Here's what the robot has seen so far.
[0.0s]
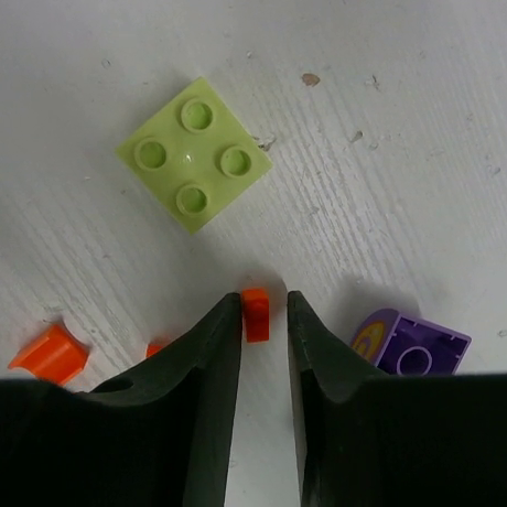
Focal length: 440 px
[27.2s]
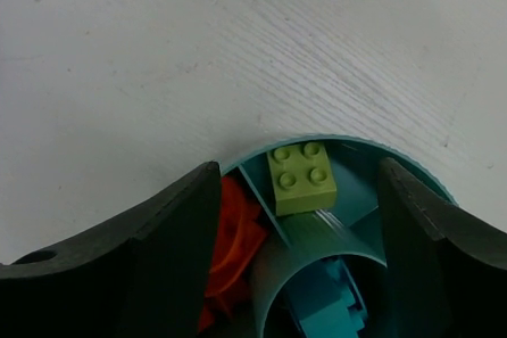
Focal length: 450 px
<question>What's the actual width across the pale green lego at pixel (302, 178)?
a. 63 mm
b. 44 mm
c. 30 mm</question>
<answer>c</answer>
